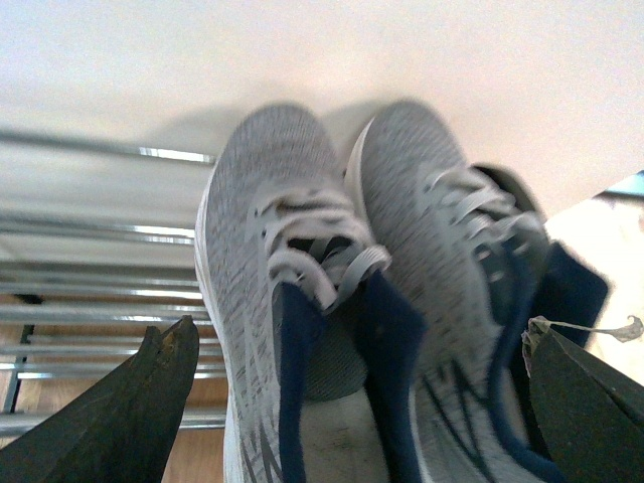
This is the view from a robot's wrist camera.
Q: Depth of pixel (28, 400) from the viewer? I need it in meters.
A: 0.64 m
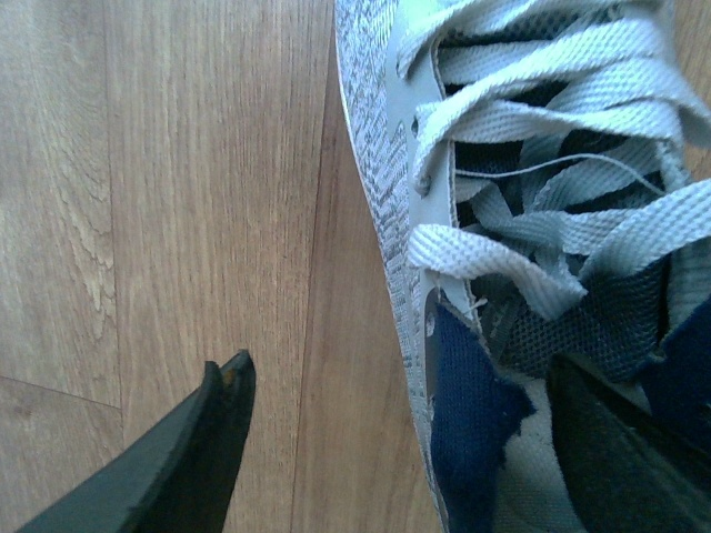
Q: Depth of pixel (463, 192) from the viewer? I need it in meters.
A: 0.09 m
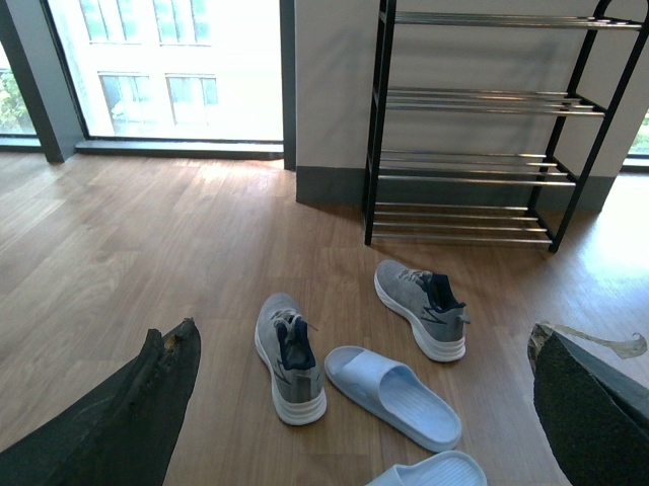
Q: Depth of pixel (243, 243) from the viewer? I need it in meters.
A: 1.04 m
